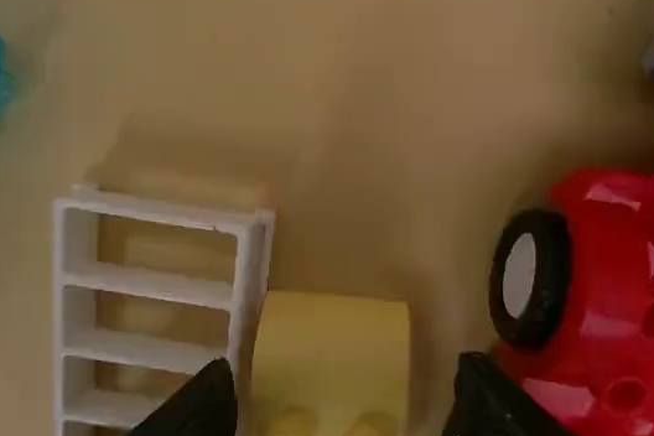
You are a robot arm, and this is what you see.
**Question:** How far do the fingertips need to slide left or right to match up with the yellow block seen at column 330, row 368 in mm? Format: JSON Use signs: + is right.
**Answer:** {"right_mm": -3}

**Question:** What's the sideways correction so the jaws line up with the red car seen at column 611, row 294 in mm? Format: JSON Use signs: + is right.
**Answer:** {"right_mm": 45}

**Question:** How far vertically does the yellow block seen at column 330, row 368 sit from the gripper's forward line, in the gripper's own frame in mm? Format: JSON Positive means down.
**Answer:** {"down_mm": -14}

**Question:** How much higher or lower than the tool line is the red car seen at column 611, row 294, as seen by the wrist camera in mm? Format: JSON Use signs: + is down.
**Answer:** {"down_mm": -23}

